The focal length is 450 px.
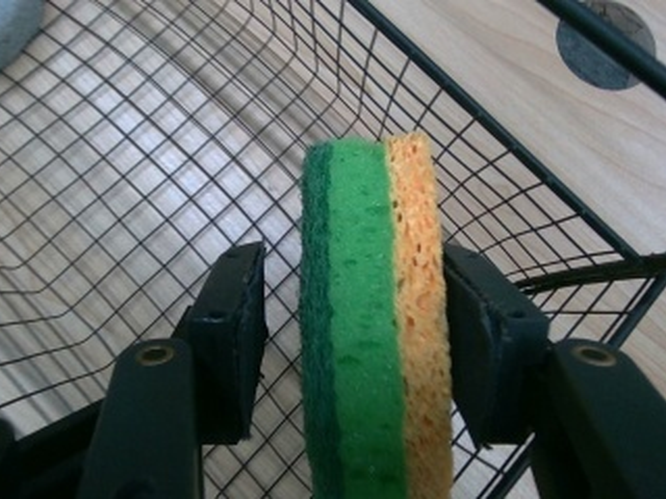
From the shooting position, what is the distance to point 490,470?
0.18 m

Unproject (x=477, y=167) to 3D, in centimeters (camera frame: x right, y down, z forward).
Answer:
(6.3, -3.6, 20.0)

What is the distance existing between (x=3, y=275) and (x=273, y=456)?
0.414 ft

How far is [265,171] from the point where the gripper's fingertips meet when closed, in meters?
0.09

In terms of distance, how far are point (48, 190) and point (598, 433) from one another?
19.6cm

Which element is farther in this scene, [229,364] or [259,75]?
[259,75]

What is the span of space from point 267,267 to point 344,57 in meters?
0.10

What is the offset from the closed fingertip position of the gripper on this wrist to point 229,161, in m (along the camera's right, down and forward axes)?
(-0.046, -0.046, 0.075)

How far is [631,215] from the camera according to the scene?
0.673 ft

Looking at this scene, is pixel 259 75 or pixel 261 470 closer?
pixel 261 470

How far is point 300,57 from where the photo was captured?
0.659 feet

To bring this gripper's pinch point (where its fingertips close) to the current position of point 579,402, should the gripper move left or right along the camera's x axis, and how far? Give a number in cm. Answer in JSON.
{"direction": "right", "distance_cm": 3.0}

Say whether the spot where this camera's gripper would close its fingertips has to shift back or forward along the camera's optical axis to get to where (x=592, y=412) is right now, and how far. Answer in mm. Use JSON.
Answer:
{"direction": "back", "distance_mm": 54}

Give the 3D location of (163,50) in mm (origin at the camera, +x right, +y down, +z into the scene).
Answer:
(-74, -87, 193)

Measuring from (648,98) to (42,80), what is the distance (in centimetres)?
27.2

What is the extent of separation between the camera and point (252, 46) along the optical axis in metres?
0.20

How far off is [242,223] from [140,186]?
0.147 ft

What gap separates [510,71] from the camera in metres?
0.21

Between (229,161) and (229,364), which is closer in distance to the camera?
(229,364)

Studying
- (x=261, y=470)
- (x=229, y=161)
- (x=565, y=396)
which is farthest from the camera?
(x=229, y=161)

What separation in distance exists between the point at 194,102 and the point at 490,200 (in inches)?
5.27

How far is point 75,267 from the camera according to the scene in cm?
17.3

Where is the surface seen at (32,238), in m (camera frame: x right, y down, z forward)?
(-0.120, -0.005, 0.173)

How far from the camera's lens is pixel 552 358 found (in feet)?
0.23

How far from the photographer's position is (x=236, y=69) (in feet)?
0.64

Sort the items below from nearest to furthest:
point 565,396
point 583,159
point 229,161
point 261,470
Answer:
1. point 565,396
2. point 261,470
3. point 229,161
4. point 583,159

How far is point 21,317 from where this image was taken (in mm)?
166
